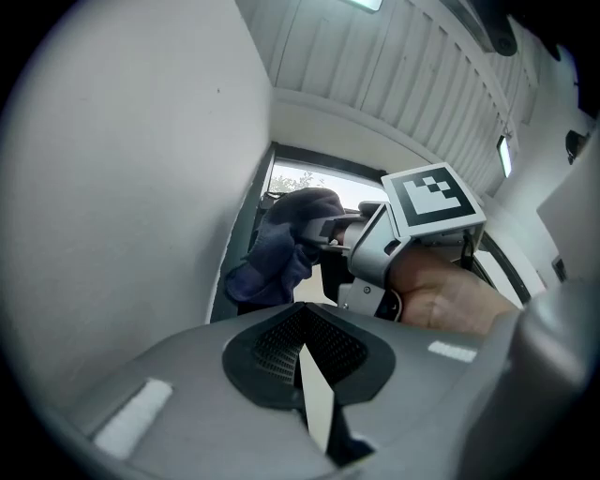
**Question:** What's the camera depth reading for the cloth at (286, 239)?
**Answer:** about 162 mm

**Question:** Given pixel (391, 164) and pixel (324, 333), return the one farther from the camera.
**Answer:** pixel (391, 164)

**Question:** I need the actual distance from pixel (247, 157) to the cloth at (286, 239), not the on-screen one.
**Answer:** about 249 mm

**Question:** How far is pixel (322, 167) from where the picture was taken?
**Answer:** about 1013 mm

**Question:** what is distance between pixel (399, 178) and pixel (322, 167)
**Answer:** about 1028 mm

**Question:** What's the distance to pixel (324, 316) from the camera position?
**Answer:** about 85 mm

